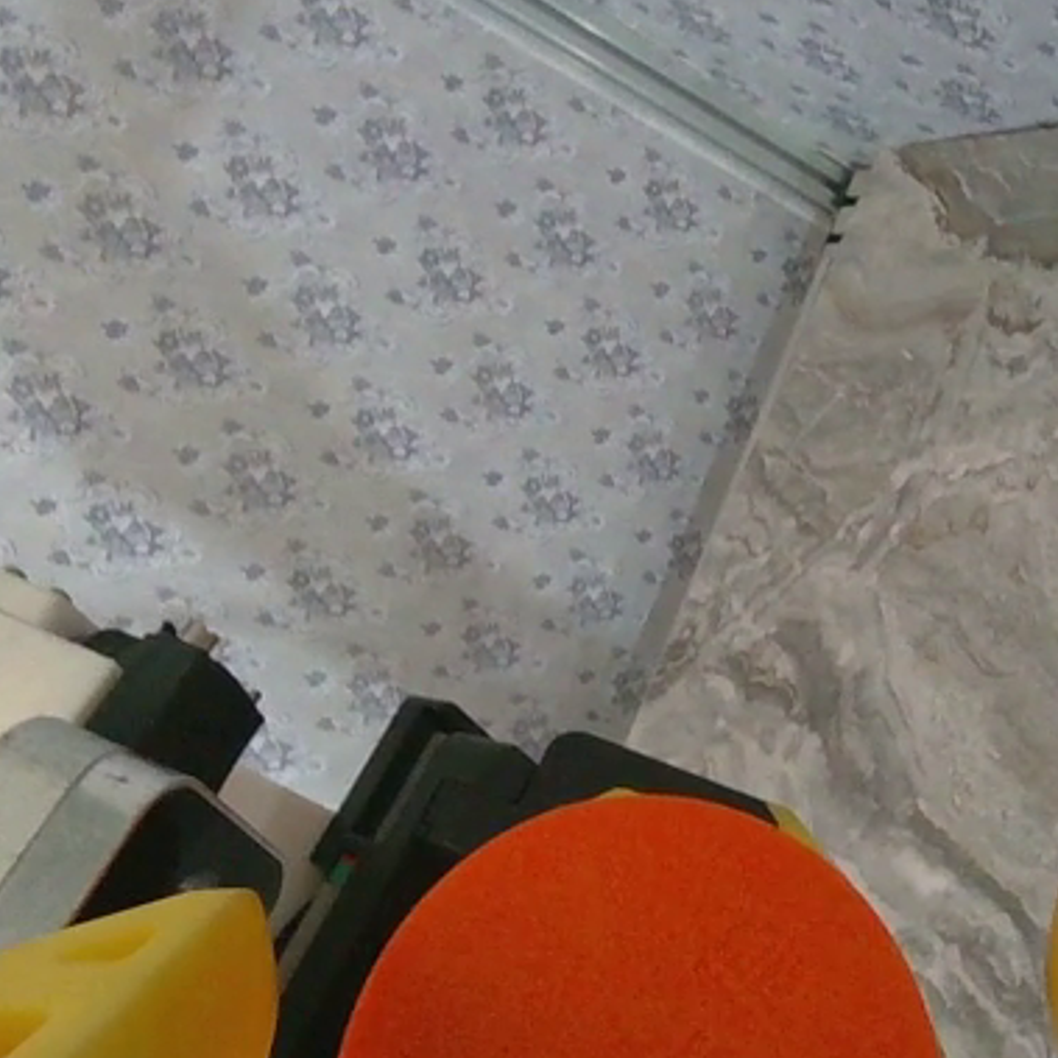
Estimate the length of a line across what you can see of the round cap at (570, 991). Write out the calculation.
True size ≈ 4.5 cm
Opposite edges: (364, 991), (919, 991)
Apparent size = 919 - 364 = 555 px
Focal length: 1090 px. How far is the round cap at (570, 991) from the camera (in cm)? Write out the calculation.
Depth = focal length × true size / apparent size = 1090 × 4.5 / 555 = 8.8 cm
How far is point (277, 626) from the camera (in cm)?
73.6
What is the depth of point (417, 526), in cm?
76.4
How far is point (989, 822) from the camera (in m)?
0.49
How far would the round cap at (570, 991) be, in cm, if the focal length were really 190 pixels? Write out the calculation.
Depth = focal length × true size / apparent size = 190 × 4.5 / 555 = 1.5 cm
